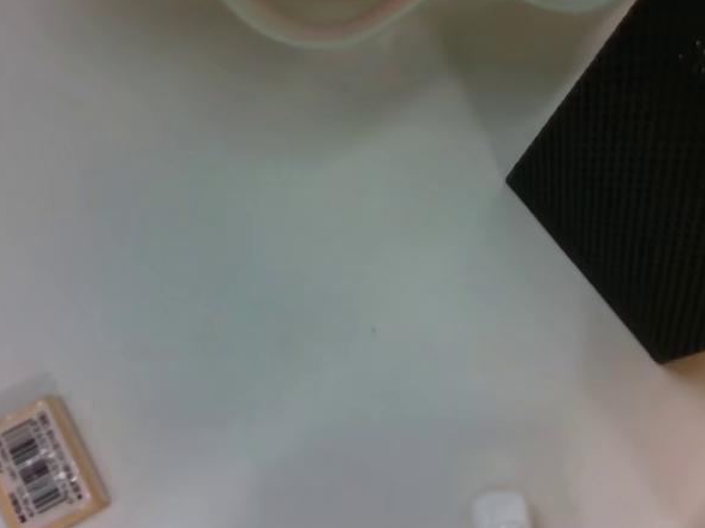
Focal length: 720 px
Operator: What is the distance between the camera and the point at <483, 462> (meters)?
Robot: Around 0.199 meters
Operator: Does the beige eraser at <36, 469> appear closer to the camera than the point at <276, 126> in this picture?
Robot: Yes
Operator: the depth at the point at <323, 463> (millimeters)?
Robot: Around 195 millimeters
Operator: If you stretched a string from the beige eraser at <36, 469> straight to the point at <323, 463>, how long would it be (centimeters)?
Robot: Around 7.2 centimeters
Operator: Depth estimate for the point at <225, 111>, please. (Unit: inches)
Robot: Around 8.8 inches
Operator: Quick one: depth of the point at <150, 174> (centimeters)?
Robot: Around 21.5 centimeters
